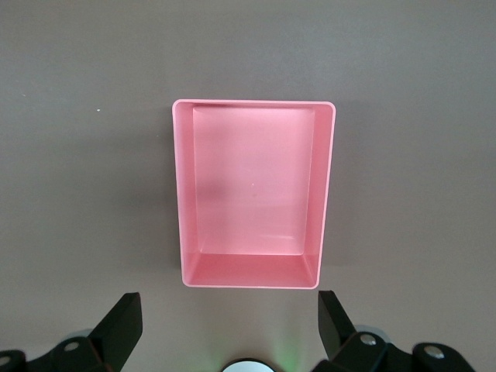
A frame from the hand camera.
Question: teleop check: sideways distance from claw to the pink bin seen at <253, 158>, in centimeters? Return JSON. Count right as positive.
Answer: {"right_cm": 2.2}

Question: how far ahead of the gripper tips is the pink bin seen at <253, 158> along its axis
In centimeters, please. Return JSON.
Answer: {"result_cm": 40.8}

